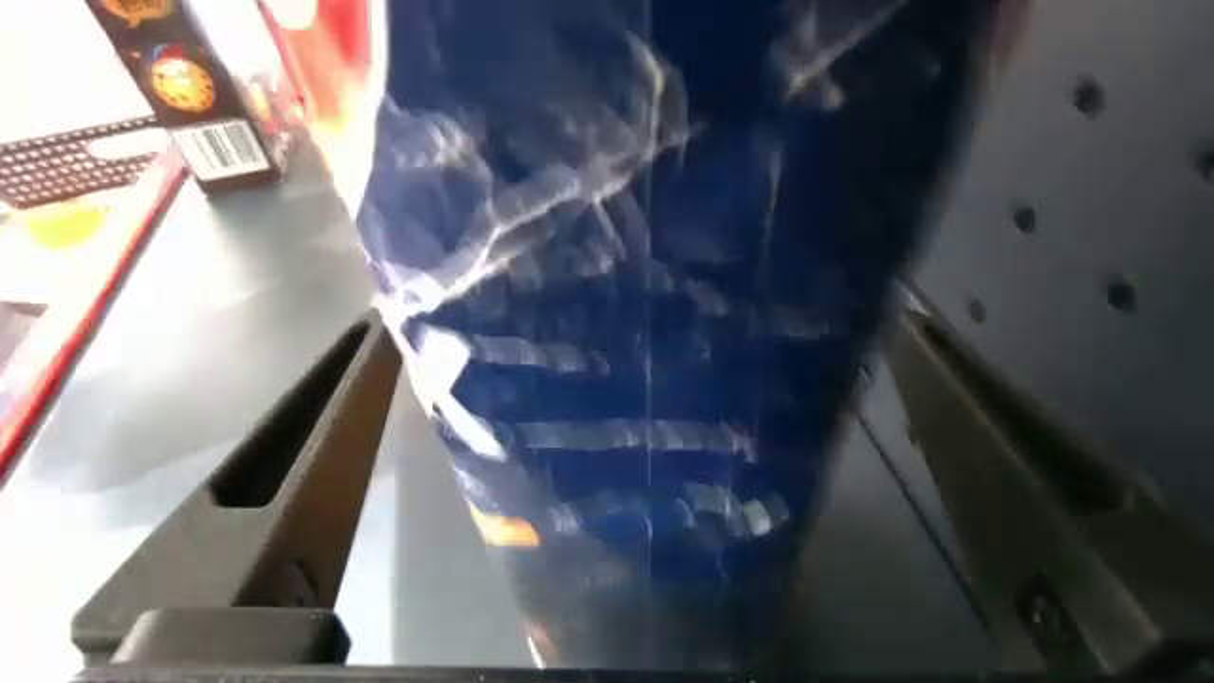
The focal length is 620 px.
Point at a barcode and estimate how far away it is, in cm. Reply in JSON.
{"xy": [220, 150], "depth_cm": 33.4}
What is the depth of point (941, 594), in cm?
17.7
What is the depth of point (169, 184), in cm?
36.0
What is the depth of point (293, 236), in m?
0.31
